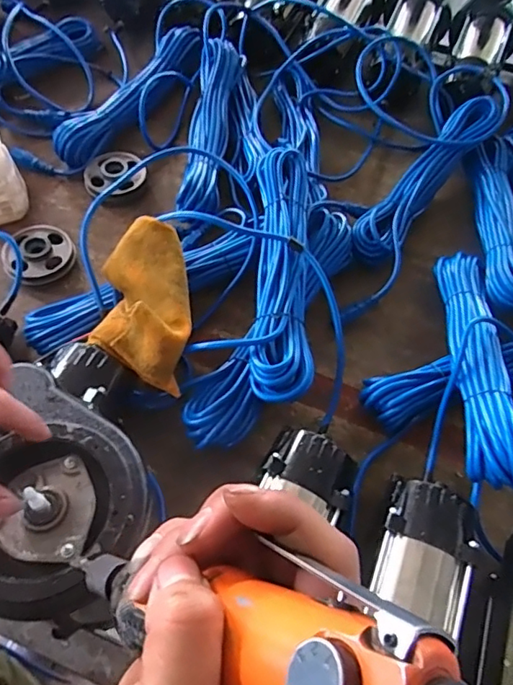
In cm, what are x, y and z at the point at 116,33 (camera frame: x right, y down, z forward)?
(-26.9, -59.2, 103.5)

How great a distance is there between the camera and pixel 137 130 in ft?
2.867

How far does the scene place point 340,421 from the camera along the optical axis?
64.0 centimetres

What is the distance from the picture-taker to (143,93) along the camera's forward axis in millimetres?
883

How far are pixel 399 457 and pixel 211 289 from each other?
0.315 metres

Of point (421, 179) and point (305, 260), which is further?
point (421, 179)

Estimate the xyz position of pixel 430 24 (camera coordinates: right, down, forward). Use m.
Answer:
(0.327, -0.597, 1.015)

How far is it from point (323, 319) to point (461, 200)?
347mm

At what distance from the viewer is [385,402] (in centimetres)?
60.7

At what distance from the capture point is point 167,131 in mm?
900

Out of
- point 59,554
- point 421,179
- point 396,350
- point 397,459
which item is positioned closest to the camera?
point 59,554

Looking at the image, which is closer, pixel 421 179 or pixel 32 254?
pixel 32 254

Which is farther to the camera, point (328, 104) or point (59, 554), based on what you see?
point (328, 104)

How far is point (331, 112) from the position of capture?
36.90 inches

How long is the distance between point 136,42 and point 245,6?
0.752 feet

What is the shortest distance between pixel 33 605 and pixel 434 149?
0.792 meters

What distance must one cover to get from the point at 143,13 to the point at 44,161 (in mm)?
420

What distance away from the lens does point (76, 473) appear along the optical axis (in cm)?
35.8

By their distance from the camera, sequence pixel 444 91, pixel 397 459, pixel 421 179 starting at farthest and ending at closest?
pixel 444 91 → pixel 421 179 → pixel 397 459

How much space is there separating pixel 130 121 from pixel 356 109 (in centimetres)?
37.5

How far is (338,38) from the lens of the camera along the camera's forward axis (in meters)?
0.933

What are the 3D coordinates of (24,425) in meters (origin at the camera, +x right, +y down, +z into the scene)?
(-0.133, 0.047, 0.309)

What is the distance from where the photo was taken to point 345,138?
3.097 ft
